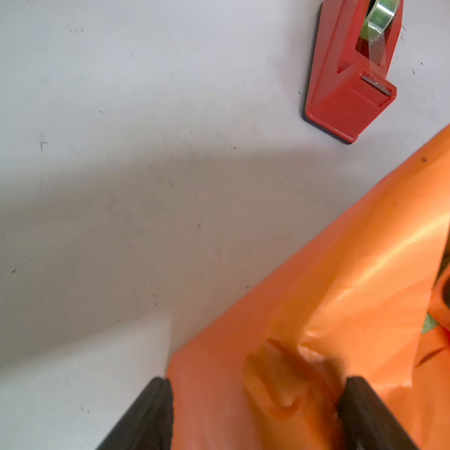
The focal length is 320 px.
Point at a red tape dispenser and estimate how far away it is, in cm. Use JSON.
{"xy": [351, 91], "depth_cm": 26.4}
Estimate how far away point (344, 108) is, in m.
0.280
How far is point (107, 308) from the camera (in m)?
0.190
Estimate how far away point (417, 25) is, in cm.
45.1
